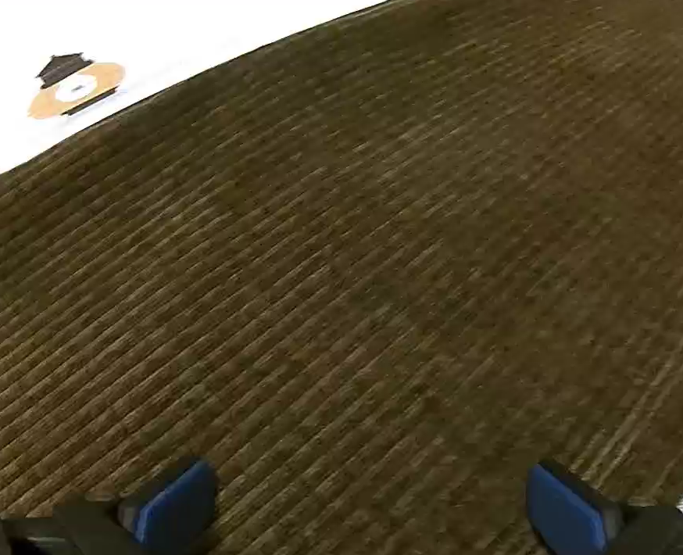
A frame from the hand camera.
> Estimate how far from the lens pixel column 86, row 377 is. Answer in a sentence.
The camera is 6.7in from pixel column 86, row 377.
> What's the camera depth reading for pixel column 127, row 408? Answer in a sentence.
That's 6.5in.
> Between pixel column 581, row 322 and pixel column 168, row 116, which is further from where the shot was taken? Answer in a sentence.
I'd go with pixel column 168, row 116.
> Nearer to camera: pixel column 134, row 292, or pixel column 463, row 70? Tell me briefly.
Should be pixel column 134, row 292.
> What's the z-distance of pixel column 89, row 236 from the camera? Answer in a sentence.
Its depth is about 8.0in.
